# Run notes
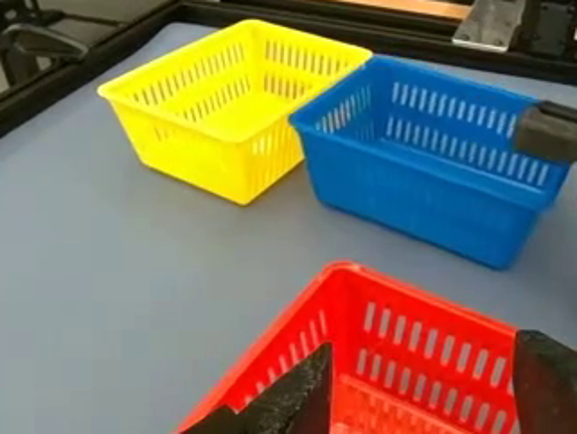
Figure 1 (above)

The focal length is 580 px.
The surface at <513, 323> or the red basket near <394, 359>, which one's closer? the red basket near <394, 359>
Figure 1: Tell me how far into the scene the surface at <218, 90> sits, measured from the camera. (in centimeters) 45.3 centimetres
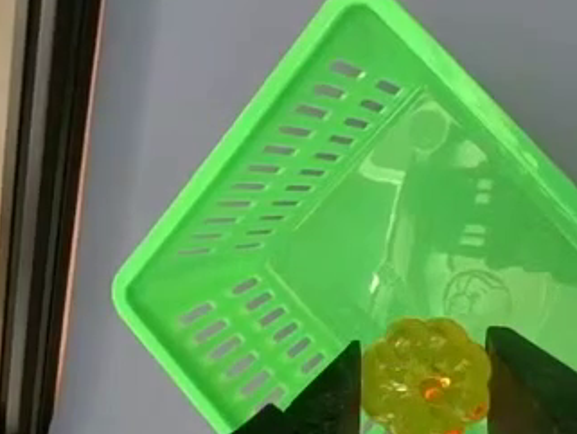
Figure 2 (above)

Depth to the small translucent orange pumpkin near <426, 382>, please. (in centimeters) 9.5 centimetres
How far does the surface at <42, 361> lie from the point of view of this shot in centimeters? 27.8 centimetres
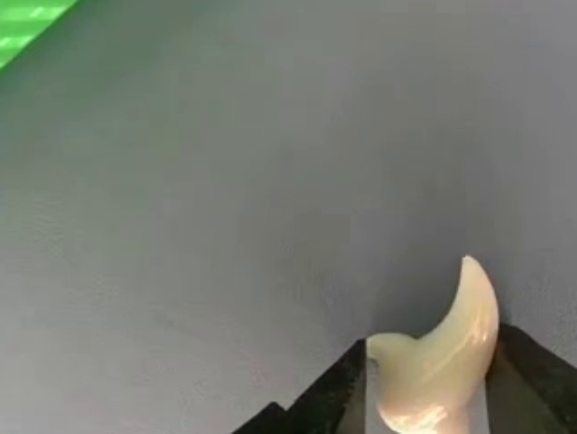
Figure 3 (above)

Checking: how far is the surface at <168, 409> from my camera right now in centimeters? 11.5 centimetres
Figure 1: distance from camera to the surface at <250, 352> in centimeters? 20.3 centimetres
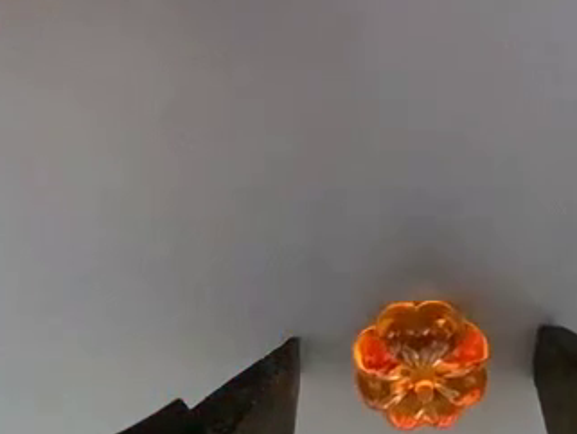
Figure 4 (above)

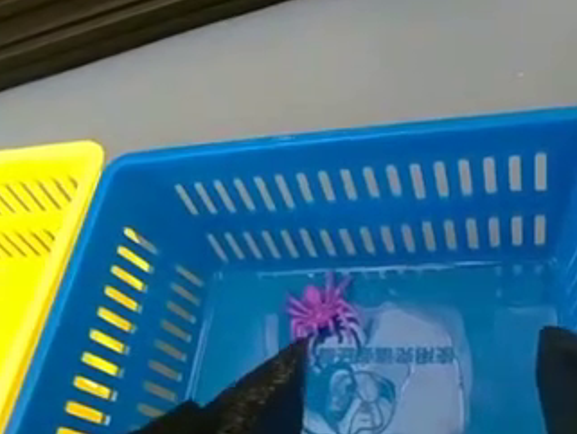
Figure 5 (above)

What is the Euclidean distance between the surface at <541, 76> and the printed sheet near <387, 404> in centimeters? 14.1 centimetres
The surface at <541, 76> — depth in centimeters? 22.3 centimetres
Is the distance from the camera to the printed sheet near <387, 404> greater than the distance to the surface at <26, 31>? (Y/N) N
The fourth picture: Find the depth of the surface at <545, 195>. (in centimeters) 9.3 centimetres
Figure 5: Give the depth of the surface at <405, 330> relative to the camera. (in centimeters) 18.4 centimetres
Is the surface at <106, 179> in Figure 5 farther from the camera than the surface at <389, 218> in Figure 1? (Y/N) N
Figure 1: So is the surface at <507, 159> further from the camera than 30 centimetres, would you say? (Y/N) Y
